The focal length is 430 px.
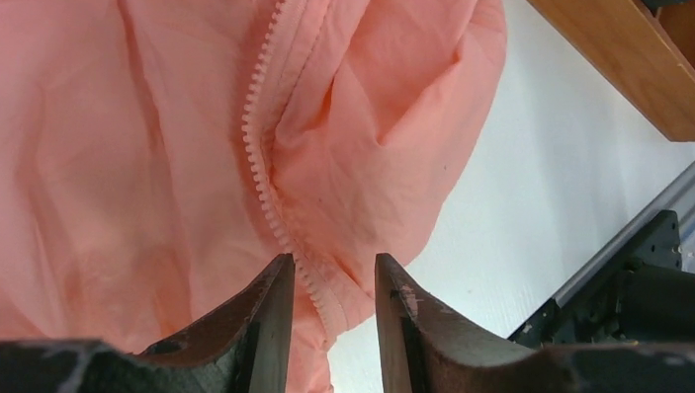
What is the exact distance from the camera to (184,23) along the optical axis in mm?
143

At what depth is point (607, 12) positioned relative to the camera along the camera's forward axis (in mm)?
256

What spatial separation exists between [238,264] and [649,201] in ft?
1.234

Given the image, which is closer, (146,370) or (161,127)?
(146,370)

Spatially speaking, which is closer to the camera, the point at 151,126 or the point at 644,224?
the point at 151,126

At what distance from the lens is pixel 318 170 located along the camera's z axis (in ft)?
0.511

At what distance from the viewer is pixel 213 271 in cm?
16.3

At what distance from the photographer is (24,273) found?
0.122 meters

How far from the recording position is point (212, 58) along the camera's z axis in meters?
0.150

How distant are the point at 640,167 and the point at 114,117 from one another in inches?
15.56

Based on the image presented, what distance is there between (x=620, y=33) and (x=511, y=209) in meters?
0.128

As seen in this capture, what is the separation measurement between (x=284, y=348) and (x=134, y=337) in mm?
72

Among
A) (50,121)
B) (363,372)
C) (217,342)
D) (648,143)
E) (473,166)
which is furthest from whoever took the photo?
(648,143)

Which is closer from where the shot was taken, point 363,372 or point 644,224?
point 363,372

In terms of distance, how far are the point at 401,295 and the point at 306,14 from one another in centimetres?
10.2

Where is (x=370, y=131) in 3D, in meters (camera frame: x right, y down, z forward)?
(0.007, -0.021, 0.143)

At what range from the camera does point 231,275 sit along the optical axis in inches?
6.52

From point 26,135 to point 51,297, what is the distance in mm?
50

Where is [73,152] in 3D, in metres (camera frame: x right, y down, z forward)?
(-0.089, -0.014, 0.137)

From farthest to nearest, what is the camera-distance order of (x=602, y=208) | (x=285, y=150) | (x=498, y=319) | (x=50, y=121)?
1. (x=602, y=208)
2. (x=498, y=319)
3. (x=285, y=150)
4. (x=50, y=121)

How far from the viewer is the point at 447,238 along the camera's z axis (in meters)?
0.249

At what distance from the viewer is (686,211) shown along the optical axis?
0.418 meters

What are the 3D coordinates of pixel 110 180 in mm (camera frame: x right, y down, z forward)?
(-82, -6, 145)
